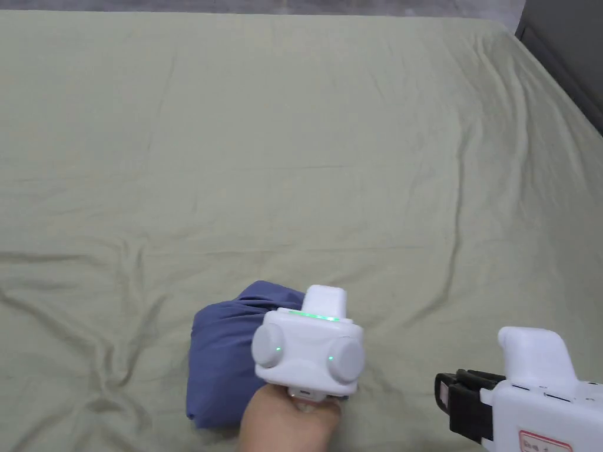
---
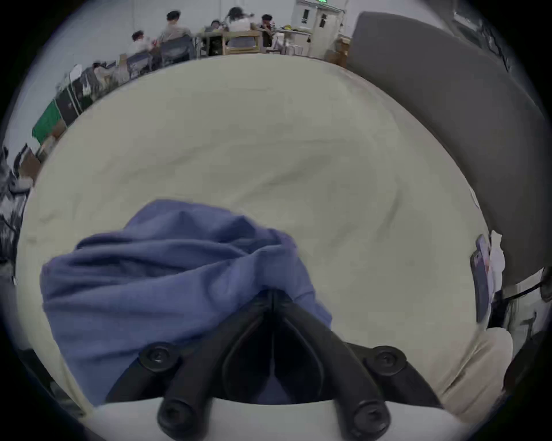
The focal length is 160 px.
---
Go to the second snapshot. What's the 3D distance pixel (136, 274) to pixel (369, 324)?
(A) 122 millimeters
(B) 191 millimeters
B
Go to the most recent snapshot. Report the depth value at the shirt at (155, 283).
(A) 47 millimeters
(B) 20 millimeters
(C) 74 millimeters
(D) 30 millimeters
C
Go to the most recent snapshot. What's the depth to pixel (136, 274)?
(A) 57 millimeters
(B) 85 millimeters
B
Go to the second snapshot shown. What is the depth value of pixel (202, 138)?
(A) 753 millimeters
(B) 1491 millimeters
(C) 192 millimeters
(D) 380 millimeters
C
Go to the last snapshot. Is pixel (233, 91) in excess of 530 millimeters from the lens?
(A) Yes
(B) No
B
